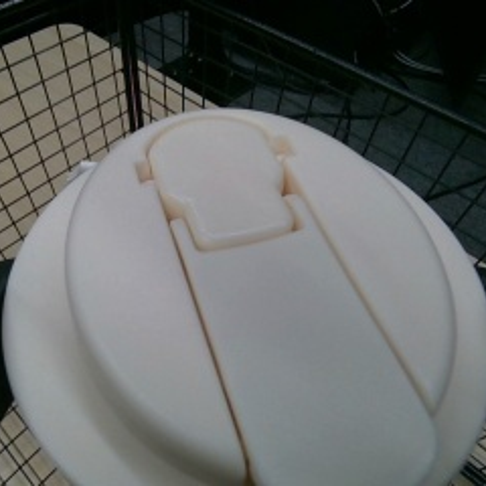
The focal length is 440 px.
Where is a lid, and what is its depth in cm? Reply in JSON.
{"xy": [266, 316], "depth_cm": 6.2}
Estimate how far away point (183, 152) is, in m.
0.081
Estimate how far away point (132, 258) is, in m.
0.067
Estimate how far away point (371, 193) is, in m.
0.078
